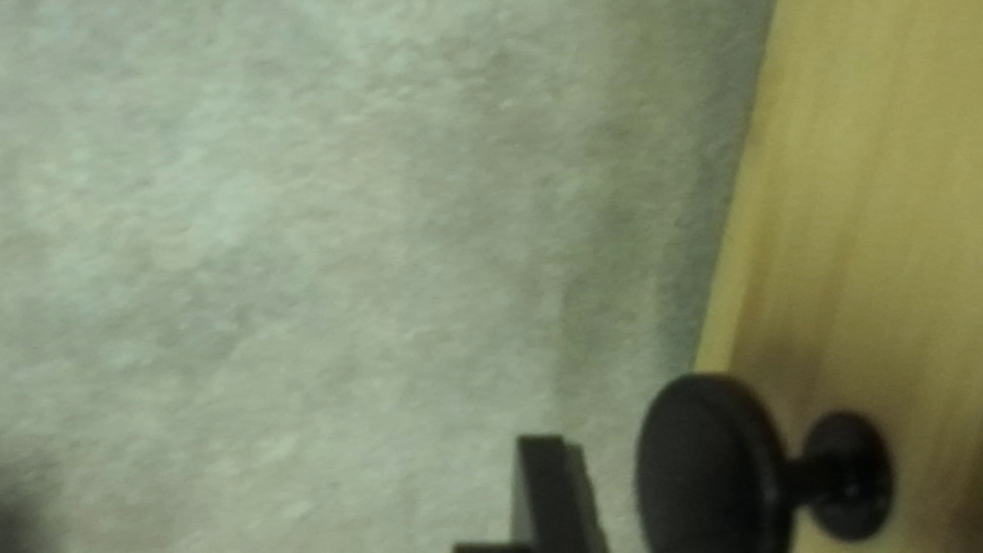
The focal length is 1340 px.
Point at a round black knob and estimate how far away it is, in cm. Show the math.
Location: (722, 489)
Edge pixels: (637, 471), (865, 537)
Size in pixels = √((865 - 637)² + (537 - 471)²) = 237 px
Real size ≈ 3.1 cm
Distance = focal length · real size / size in pixels = 1340 · 3.1 / 237 = 17.5 cm
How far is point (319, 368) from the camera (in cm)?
18.8
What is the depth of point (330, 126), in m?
0.171
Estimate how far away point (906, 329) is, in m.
0.164
